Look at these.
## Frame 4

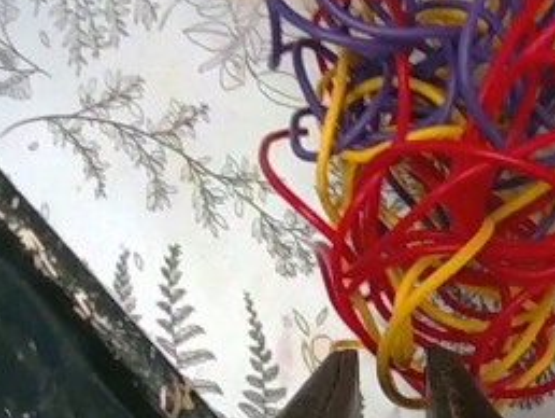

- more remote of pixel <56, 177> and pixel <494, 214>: pixel <56, 177>
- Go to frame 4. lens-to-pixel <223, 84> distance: 23.8 centimeters
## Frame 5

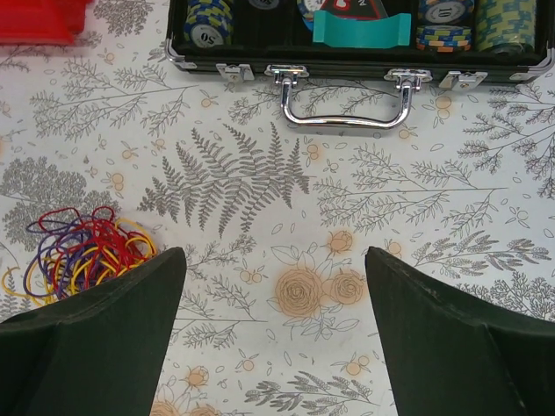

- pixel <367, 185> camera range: 29.4 centimeters
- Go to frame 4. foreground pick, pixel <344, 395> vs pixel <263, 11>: pixel <344, 395>
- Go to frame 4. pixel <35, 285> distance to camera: 29.3 centimeters
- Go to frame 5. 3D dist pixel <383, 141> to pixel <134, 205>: 23.0 centimeters
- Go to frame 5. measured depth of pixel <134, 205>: 31.7 centimeters
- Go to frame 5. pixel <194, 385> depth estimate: 30.0 centimeters
